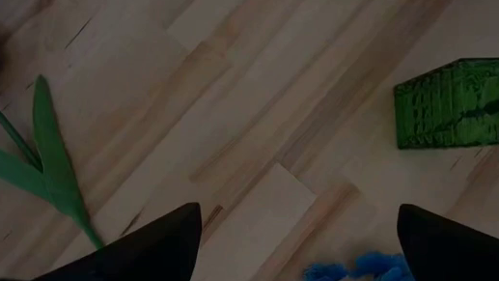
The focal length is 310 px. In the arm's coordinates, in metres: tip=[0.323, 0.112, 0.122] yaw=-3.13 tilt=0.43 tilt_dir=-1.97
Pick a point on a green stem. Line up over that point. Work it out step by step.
Green stem: at (32, 157)
Going straight down, the gripper lands at: (260, 200)
Offset right in the picture ≈ -0.150 m
Offset up in the picture ≈ 0.030 m
Picture right, in the arm's axes = (cos(yaw), sin(yaw)) = (cos(-3.13), sin(-3.13)) = (-1.000, -0.012)
Picture up, in the arm's axes = (-sin(yaw), cos(yaw)) = (0.012, -1.000)
Move = offset right × picture right + offset up × picture up = -0.150 × (-1.000, -0.012) + 0.030 × (0.012, -1.000) = (0.150, -0.028) m
Target = tip + move = (0.323, 0.112) + (0.150, -0.028) = (0.473, 0.084) m
Length of the move = √(0.150² + (-0.028)²) = 0.153 m
Lined up already (within 0.02 m)? 0.153 ≥ 0.02, so no
